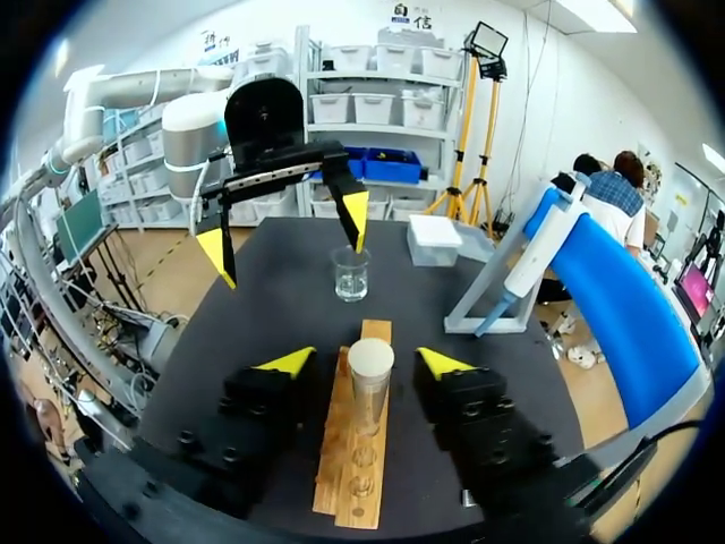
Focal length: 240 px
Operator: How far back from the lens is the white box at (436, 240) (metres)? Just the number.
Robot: 0.49
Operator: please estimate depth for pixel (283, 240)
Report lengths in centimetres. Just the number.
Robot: 59
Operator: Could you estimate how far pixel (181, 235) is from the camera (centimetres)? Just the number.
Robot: 208
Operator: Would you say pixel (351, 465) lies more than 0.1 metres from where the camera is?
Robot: Yes
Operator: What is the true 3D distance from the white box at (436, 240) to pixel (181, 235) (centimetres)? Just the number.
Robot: 275
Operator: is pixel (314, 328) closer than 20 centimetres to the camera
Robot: No
